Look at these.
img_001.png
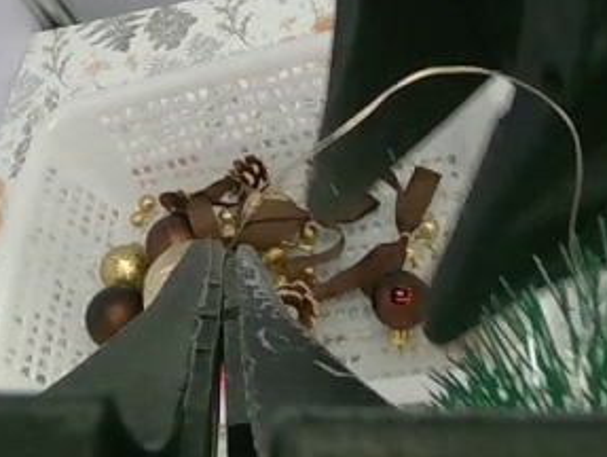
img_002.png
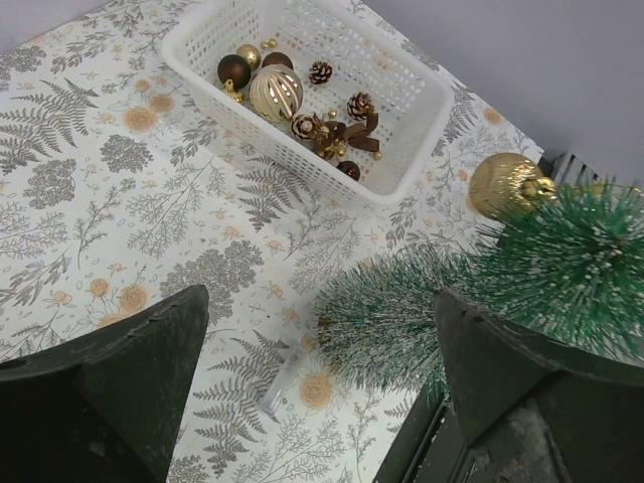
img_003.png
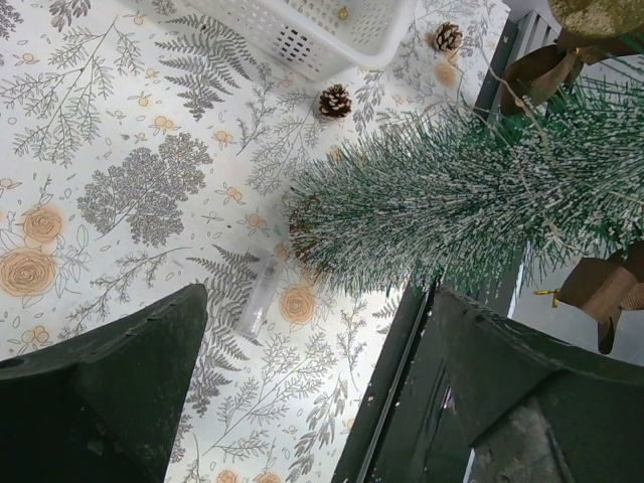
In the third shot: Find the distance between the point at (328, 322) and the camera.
About 42.1 centimeters.
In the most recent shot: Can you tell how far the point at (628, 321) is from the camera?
About 64.4 centimeters.
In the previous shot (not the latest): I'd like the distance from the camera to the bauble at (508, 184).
About 19.1 centimeters.
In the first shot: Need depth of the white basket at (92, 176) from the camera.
About 64.4 centimeters.
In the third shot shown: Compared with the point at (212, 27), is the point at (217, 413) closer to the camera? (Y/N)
Y.
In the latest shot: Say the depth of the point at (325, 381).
About 40.7 centimeters.
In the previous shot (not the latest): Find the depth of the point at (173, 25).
About 60.8 centimeters.
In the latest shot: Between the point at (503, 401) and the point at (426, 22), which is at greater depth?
The point at (426, 22).
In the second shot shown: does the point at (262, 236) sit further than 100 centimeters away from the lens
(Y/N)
N.
